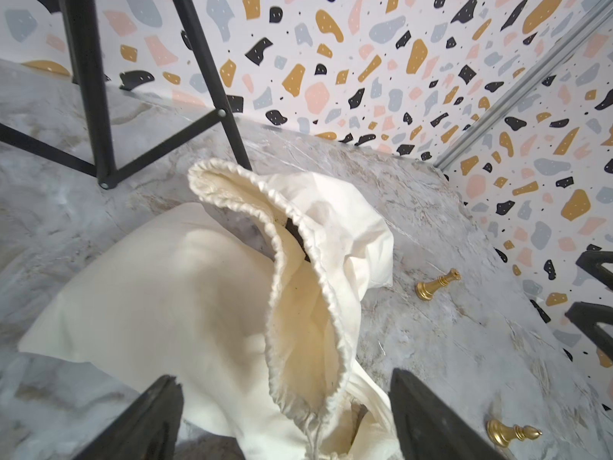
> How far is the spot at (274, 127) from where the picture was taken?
Approx. 54.6 cm
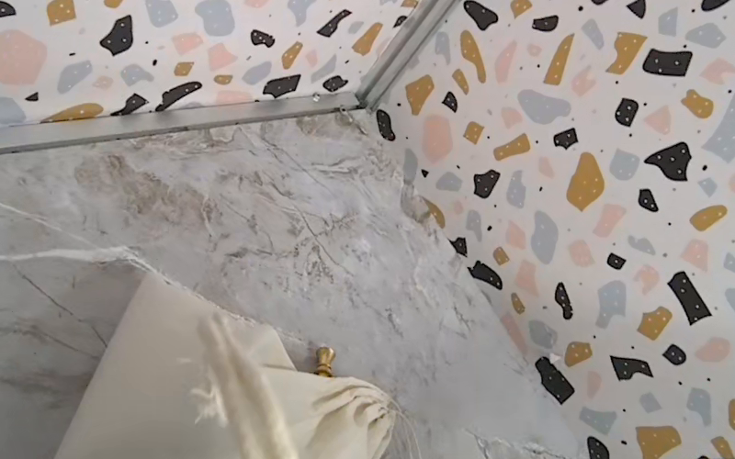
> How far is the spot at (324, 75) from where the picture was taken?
Approx. 83.5 cm
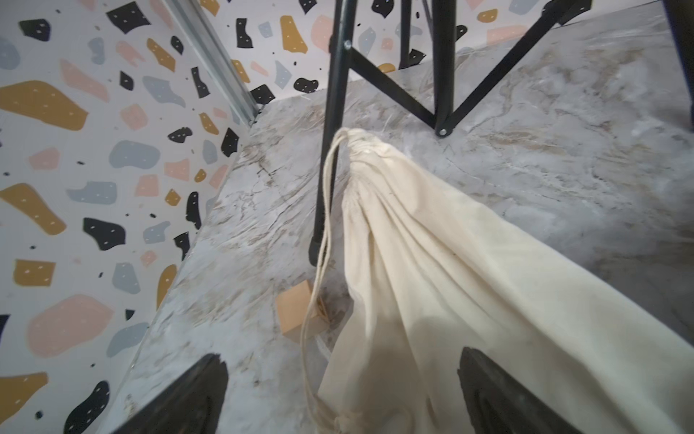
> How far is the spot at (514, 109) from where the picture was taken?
Approx. 26.8 cm
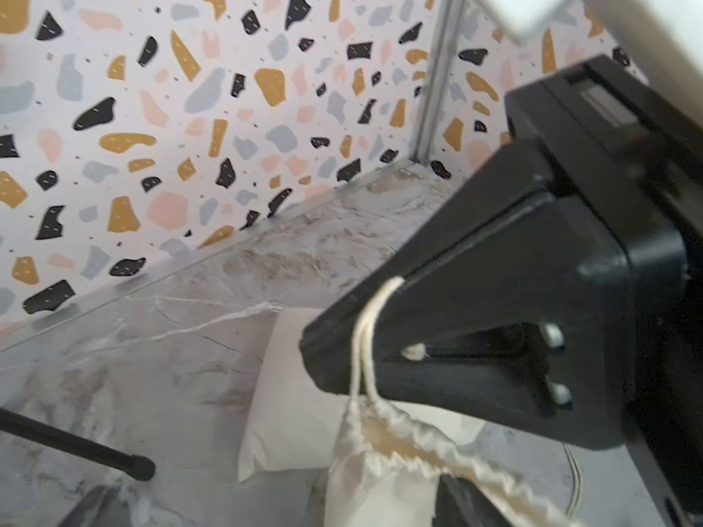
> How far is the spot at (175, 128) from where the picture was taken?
Approx. 55.9 cm
